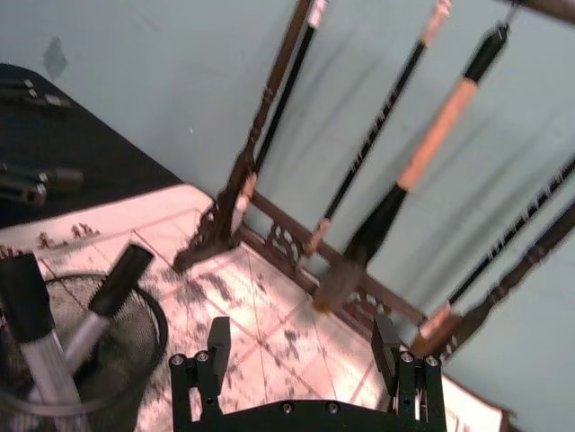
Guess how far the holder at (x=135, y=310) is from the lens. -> Approximately 23.0 cm.
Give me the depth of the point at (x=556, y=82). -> Approximately 30.5 cm.
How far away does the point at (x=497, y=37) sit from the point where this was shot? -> Approximately 21.3 cm.
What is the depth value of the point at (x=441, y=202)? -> Approximately 37.7 cm.
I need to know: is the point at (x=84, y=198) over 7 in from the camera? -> Yes.
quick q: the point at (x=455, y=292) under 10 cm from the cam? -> No.
